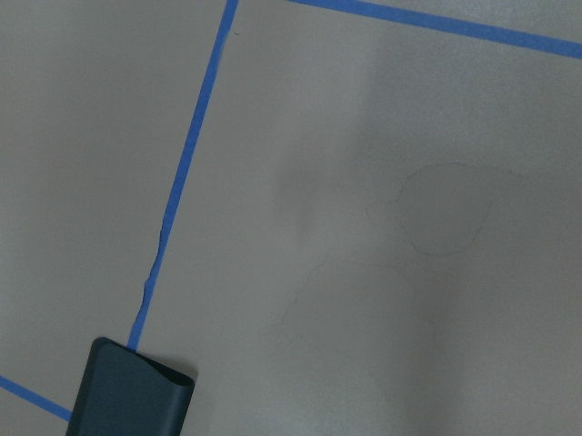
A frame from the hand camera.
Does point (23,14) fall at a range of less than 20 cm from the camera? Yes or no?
No.

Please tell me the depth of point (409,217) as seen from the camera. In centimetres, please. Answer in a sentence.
The range from the camera to point (409,217) is 30.7 cm.

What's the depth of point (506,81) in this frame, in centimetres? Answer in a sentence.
The range from the camera to point (506,81) is 29.2 cm.

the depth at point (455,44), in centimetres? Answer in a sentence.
The estimated depth of point (455,44) from the camera is 30.0 cm.

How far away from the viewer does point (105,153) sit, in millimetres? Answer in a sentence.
The distance between the lens and point (105,153) is 368 mm.

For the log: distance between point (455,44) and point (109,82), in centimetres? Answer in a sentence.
Between point (455,44) and point (109,82), the distance is 28.5 cm.

